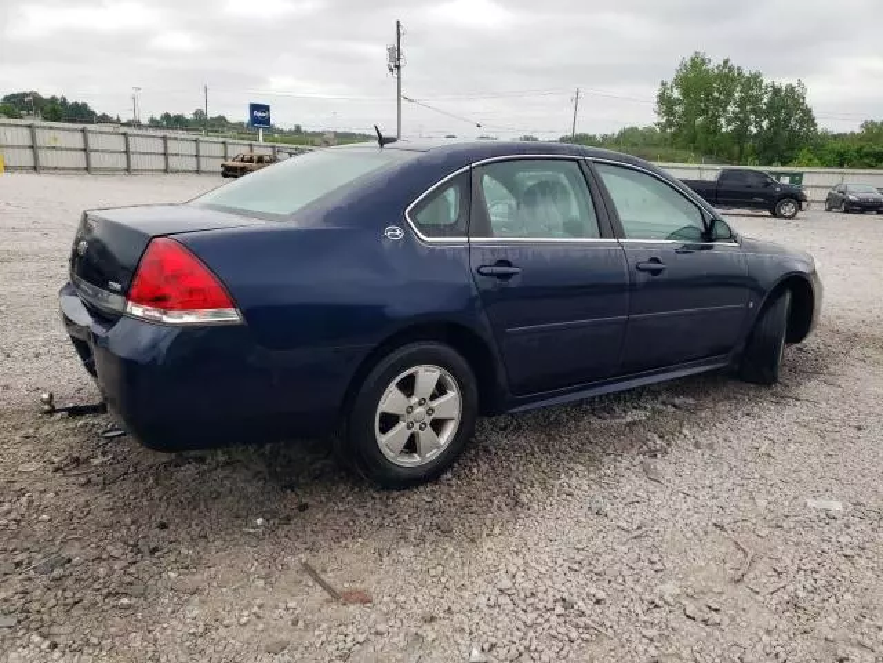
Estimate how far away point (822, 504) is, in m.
3.191
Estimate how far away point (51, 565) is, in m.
2.502
